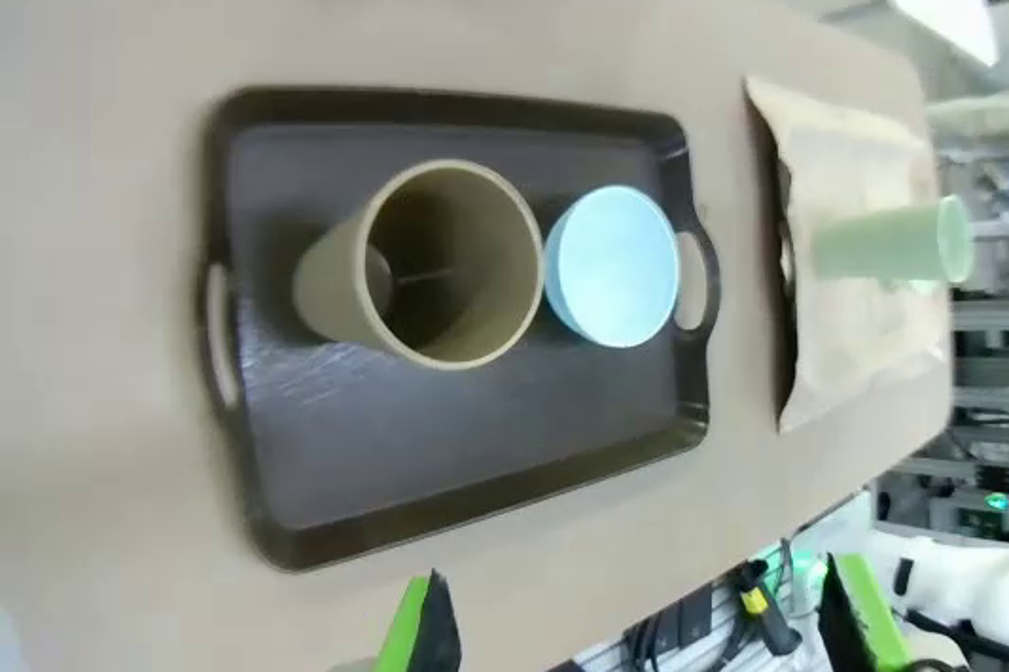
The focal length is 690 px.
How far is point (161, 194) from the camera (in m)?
0.333
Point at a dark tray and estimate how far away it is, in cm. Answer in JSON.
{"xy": [368, 449], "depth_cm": 42.1}
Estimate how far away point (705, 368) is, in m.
0.589
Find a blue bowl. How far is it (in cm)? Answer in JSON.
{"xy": [612, 247], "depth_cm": 47.7}
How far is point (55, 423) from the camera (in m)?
0.295
